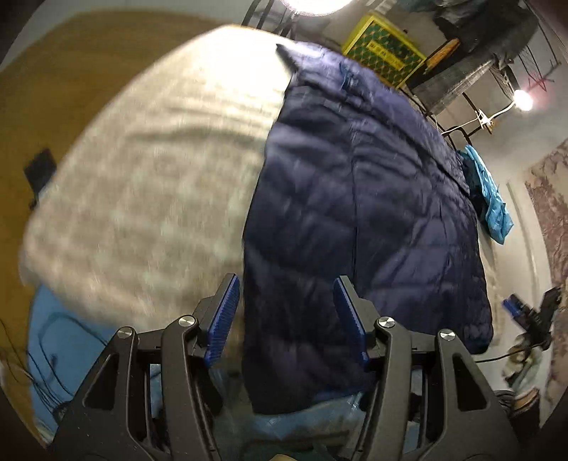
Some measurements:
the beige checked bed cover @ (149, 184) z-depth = 6.9 inches
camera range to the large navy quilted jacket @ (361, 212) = 8.9 inches
